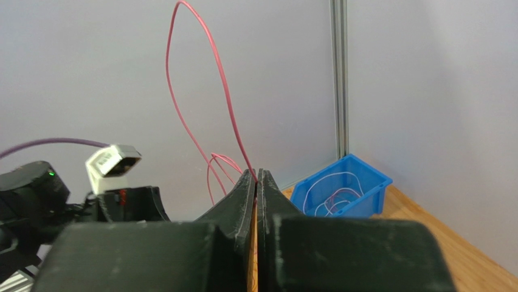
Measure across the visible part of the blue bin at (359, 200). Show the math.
Physical size ≈ 23.1 cm
Edge pixels: (296, 184), (386, 186)
Apparent size = √((386 − 296)² + (186 − 184)²) = 90 px
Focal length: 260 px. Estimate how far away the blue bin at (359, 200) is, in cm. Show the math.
Depth = focal length × physical size / apparent size = 260 × 23.1 / 90 = 66.7 cm
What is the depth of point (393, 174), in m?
0.782
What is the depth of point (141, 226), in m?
0.034
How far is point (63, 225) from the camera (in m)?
0.338
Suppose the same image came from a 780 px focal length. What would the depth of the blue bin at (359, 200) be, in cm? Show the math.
Depth = focal length × physical size / apparent size = 780 × 23.1 / 90 = 200.2 cm
